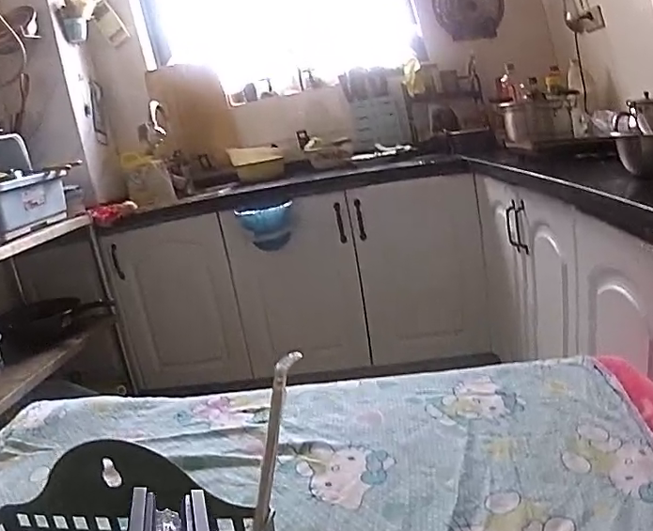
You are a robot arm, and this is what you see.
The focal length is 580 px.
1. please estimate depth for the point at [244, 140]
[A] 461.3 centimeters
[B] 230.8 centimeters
[B] 230.8 centimeters
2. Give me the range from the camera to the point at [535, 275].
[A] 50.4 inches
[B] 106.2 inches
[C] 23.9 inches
[A] 50.4 inches
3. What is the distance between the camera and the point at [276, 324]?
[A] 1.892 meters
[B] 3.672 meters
[A] 1.892 meters
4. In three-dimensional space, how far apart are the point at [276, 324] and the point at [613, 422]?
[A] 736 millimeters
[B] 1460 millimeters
[B] 1460 millimeters
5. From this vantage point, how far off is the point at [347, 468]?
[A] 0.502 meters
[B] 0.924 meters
[A] 0.502 meters
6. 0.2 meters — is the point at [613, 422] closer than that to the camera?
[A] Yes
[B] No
[B] No
